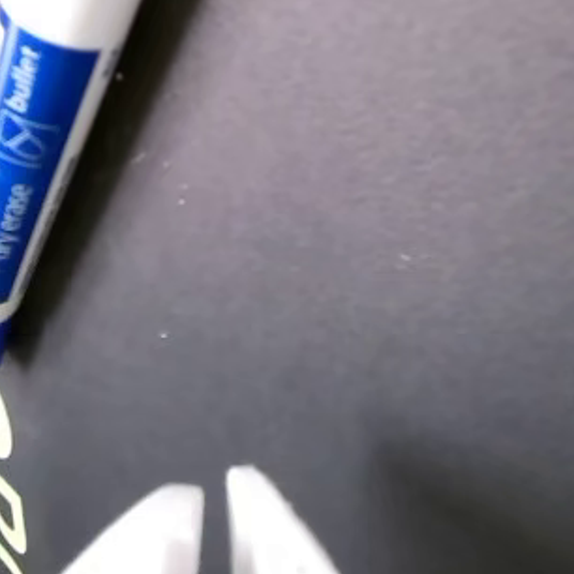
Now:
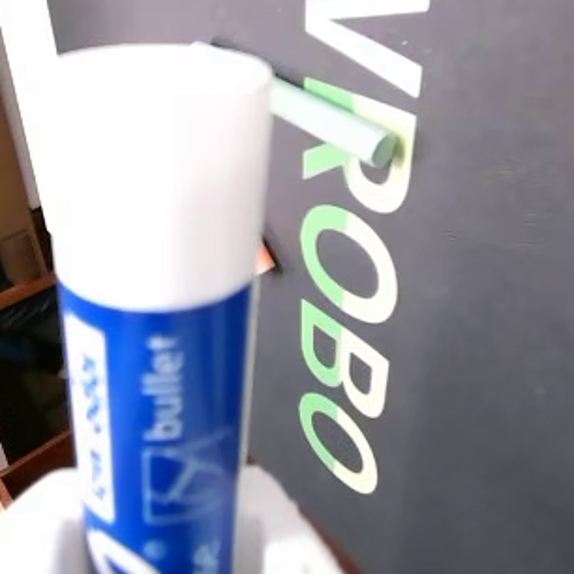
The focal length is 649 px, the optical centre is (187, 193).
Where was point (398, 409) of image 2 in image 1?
[36, 544]
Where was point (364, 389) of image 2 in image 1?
[10, 524]
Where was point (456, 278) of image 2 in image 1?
[47, 416]
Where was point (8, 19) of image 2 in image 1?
out of view
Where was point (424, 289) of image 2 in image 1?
[27, 427]
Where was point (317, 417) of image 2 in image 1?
out of view
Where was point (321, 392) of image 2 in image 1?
out of view
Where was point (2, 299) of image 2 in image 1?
out of view
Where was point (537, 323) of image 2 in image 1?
[107, 464]
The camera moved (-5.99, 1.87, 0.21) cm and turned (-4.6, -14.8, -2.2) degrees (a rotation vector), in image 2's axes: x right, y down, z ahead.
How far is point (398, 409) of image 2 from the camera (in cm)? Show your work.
In image 1: (36, 544)
Lens distortion: small
With the camera's turn undone = (36, 544) rotated by (4.6, 14.8, 2.2) degrees = (197, 468)
Shift in x = 197 - 398 = -201 px
Pixels from centre = 197 - 187 = 10 px
Depth = (focal length * move right - pixels from centre * move ahead) / shift = (649 * (-5.99) - 10 * 0.21) / (-201) = (-3887.51 - 2.1) / (-201) = -3889.61 / (-201) = 19.4 cm
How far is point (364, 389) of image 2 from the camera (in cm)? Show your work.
In image 1: (10, 524)
Lens distortion: small
With the camera's turn undone = (10, 524) rotated by (4.6, 14.8, 2.2) degrees = (174, 447)
Shift in x = 174 - 364 = -190 px
Pixels from centre = 174 - 187 = -13 px
Depth = (focal length * move right - pixels from centre * move ahead) / shift = (649 * (-5.99) - (-13) * 0.21) / (-190) = (-3887.51 - (-2.73)) / (-190) = -3884.78 / (-190) = 20.4 cm
